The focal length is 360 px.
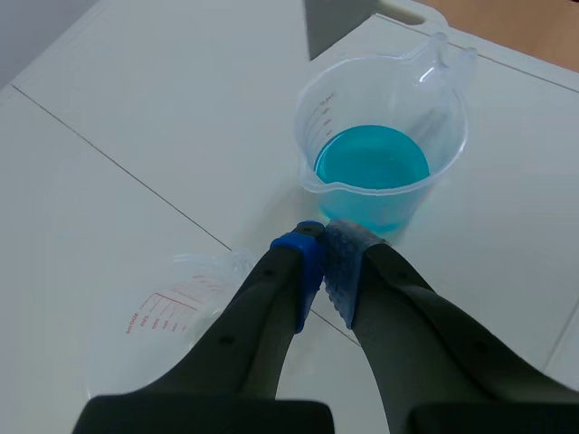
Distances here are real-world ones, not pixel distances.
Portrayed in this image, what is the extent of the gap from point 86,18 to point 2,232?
0.256 m

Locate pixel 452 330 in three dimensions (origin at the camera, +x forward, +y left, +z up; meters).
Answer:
(0.070, -0.032, -0.021)

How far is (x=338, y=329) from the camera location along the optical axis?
0.773ft

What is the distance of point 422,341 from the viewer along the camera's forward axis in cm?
7.4

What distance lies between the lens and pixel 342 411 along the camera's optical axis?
0.218 metres

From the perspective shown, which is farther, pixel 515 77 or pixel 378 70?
pixel 515 77

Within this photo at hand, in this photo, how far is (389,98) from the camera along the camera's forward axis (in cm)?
23.3

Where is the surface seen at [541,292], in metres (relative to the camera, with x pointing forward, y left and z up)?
(0.224, -0.159, -0.044)

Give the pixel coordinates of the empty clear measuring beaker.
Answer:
(176, 312)

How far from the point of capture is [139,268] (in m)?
0.274

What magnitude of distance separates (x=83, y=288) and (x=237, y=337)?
257 millimetres

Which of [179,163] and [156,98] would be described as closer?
[179,163]

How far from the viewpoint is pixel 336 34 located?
1.087ft

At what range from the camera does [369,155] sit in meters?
0.261

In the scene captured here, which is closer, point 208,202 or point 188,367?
point 188,367

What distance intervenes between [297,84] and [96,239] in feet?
0.709

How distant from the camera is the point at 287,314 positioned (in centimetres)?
9.5

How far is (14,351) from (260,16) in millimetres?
363
